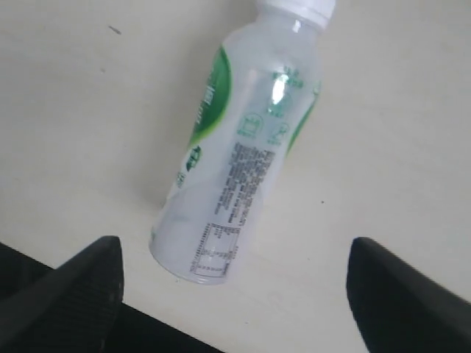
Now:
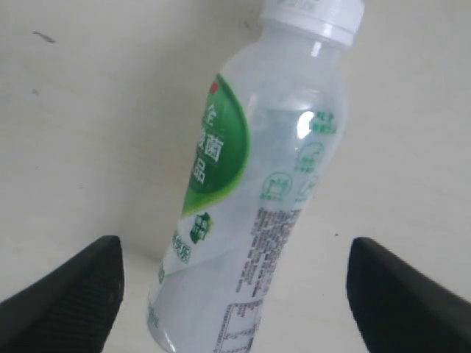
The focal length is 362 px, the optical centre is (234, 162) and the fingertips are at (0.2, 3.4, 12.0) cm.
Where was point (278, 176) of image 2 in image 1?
[251, 116]
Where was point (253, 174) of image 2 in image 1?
[232, 113]
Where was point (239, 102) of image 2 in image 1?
[228, 59]
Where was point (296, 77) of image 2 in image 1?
[277, 45]
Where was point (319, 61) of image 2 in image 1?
[298, 37]
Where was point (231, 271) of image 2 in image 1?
[211, 193]
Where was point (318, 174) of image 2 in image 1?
[288, 122]
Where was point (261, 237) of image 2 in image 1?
[237, 168]
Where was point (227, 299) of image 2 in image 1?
[206, 218]
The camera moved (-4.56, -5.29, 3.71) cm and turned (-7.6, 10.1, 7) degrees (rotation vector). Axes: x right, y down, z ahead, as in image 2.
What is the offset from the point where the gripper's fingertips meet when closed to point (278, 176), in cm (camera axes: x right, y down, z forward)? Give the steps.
Match in image 1: (251, 116)
Lens distortion: small
With the camera's turn undone = (251, 116) rotated by (7.6, -10.1, -7) degrees = (178, 68)
Parallax in y = 68 - 176 = -108 px
Pixels from centre = 68 - 162 = -94 px
Depth = (focal length * move down - pixels from centre * move ahead) / parallax = (362 * (-5.29) - (-94) * 3.71) / (-108) = (-1914.98 - (-348.74)) / (-108) = -1566.24 / (-108) = 14.5 cm
Right of the camera = (x - centre x) * depth / focal length = (278 - 234) * 14.5 / 362 = 1.8 cm
Down from the camera = (y - centre y) * depth / focal length = (176 - 162) * 14.5 / 362 = 0.6 cm
From the fingertips = (right, down, depth) - fingertips = (1.8, 0.6, 14.5) - (0.2, 3.4, 12.0) = (1.6, -2.8, 2.5) cm
Between the fingers? no
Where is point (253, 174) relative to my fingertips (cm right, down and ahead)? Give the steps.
Match in image 1: (232, 113)
Lens distortion: small
With the camera's turn undone = (232, 113) rotated by (7.6, -10.1, -7) degrees = (157, 66)
Parallax in y = 66 - 174 = -108 px
Pixels from centre = 66 - 162 = -96 px
Depth = (focal length * move down - pixels from centre * move ahead) / parallax = (362 * (-5.29) - (-96) * 3.71) / (-108) = (-1914.98 - (-356.16)) / (-108) = -1558.82 / (-108) = 14.4 cm
Right of the camera = (x - centre x) * depth / focal length = (253 - 234) * 14.4 / 362 = 0.8 cm
Down from the camera = (y - centre y) * depth / focal length = (174 - 162) * 14.4 / 362 = 0.5 cm
From the fingertips = (right, down, depth) - fingertips = (0.8, 0.5, 14.4) - (0.2, 3.4, 12.0) = (0.6, -2.9, 2.4) cm
Between the fingers? no
